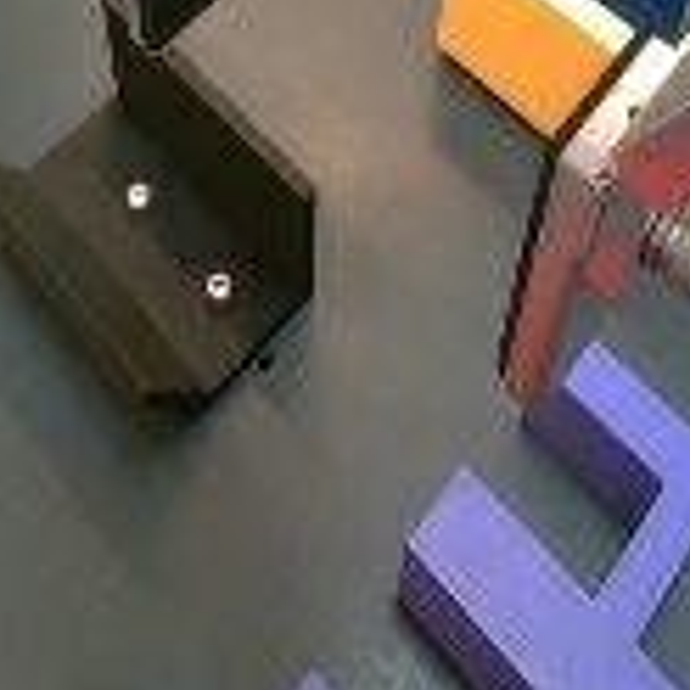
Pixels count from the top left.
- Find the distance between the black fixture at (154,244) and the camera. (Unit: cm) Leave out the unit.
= 35.8
